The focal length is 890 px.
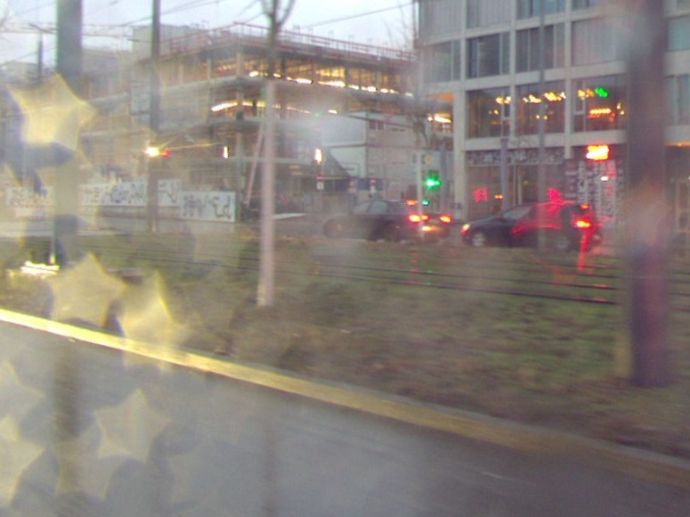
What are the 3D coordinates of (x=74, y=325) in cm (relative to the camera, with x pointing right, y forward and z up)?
(-271, 1008, -64)

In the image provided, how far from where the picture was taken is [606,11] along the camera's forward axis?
150 ft

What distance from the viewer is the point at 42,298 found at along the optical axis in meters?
12.8

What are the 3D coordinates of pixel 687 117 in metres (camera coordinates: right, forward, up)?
(16.12, 39.63, 6.40)

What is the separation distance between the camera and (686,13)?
39510 mm

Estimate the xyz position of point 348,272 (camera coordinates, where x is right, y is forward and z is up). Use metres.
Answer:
(0.11, 15.92, -0.23)

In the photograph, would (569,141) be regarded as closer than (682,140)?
No

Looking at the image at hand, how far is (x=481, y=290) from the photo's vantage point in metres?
12.6

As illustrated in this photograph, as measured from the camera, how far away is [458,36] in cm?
5478

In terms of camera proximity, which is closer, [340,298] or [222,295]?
[340,298]

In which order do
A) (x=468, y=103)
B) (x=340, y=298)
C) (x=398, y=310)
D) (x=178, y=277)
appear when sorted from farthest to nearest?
(x=468, y=103), (x=178, y=277), (x=340, y=298), (x=398, y=310)

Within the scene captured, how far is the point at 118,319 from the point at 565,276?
748cm

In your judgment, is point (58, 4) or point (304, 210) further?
point (304, 210)

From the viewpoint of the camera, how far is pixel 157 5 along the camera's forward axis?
3685 cm

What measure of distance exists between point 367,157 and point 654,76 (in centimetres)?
3662

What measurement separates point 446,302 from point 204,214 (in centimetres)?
5735

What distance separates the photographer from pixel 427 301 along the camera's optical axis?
11480 mm

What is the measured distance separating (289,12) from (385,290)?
13.7 ft

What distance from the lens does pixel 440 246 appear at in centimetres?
2431

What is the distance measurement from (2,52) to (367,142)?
57.8m

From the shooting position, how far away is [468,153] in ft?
179

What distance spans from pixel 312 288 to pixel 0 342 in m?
4.60

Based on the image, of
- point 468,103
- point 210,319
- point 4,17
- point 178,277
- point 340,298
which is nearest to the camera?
point 210,319
